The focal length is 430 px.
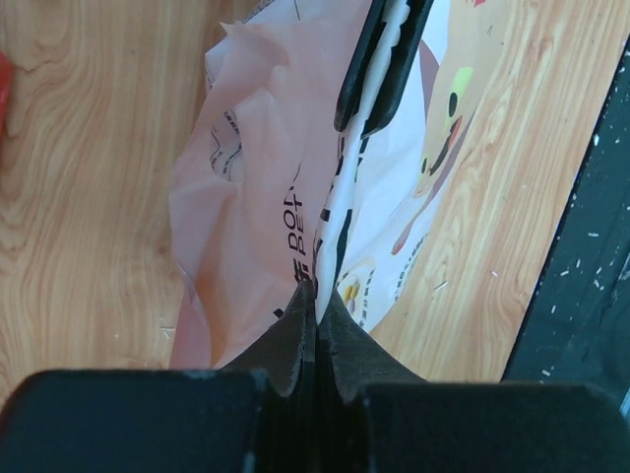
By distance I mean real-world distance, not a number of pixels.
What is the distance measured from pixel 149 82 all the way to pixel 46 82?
0.06 m

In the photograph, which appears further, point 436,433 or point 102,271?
point 102,271

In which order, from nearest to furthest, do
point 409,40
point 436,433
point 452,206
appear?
point 436,433, point 409,40, point 452,206

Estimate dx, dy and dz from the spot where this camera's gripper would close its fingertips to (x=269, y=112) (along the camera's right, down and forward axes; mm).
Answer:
(-18, -65, 12)

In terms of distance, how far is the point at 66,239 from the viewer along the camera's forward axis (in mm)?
278

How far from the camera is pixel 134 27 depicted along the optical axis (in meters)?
0.25

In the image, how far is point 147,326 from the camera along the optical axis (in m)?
0.30

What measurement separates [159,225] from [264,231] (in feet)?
0.48

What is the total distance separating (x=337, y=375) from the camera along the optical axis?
72 mm

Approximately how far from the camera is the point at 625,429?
1.24 inches

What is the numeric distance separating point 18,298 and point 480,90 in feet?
1.01

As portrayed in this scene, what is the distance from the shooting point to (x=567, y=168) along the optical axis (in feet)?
1.00

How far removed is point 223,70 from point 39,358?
252 mm

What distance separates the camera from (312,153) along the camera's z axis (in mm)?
141

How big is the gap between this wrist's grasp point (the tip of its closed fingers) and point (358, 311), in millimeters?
47

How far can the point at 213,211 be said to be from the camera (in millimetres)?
183

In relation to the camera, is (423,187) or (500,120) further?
(500,120)

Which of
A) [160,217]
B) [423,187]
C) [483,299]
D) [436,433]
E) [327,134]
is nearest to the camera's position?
[436,433]

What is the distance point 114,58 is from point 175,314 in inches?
6.65

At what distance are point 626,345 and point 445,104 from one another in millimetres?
323

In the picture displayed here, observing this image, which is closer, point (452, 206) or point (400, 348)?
point (452, 206)

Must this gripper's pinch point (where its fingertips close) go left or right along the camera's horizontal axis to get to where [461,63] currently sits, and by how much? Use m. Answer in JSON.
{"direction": "right", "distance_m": 0.051}

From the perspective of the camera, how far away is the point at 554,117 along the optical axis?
11.55 inches

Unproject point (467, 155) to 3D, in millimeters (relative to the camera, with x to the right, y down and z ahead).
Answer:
(105, -56, 293)

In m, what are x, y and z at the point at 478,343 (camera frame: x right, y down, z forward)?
(0.132, 0.086, 0.337)

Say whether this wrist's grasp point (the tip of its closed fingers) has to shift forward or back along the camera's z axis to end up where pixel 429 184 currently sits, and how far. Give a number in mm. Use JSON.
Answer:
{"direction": "forward", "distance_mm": 30}

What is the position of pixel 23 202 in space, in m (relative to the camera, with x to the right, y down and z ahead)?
(-0.184, -0.021, 0.269)
